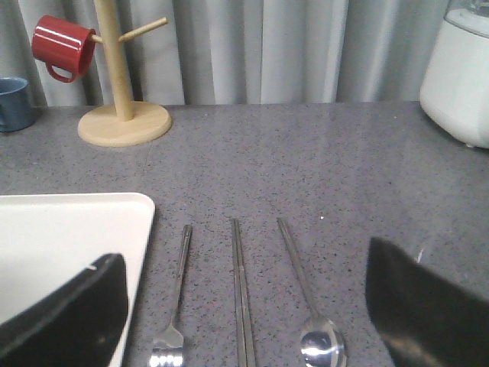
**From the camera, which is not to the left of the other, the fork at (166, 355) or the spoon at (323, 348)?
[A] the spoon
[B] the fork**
A

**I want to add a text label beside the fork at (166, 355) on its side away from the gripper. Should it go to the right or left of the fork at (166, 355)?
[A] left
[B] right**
A

